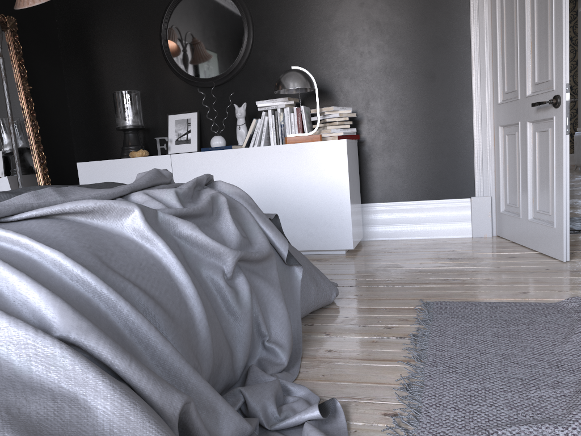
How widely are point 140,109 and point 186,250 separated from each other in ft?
11.1

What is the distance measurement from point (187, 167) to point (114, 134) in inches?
52.7

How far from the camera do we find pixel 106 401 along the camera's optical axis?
96 cm

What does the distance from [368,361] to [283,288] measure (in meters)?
0.50

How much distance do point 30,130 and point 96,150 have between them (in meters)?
0.73

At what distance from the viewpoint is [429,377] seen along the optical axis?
171cm

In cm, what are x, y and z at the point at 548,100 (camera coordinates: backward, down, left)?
(-306, -77, -157)

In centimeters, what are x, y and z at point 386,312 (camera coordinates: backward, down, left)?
(-245, 41, -47)

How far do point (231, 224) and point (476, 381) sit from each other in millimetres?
1048

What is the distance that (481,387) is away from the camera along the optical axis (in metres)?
1.62

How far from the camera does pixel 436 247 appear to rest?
3921mm

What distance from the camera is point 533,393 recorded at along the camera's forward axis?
1552 millimetres

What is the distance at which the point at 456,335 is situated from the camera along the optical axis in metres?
2.07

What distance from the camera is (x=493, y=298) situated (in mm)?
2532

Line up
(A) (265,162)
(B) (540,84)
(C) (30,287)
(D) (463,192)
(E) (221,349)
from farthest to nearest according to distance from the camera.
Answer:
1. (D) (463,192)
2. (A) (265,162)
3. (B) (540,84)
4. (E) (221,349)
5. (C) (30,287)

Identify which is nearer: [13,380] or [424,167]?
[13,380]

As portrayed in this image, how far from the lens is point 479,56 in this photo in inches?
157

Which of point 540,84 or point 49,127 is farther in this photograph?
point 49,127

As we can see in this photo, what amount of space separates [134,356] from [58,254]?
0.98 feet

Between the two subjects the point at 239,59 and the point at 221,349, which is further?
the point at 239,59

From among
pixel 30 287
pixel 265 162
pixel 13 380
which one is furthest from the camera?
pixel 265 162

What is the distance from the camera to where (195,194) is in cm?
221

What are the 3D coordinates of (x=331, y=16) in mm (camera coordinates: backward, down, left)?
(-4277, -1796, -350)
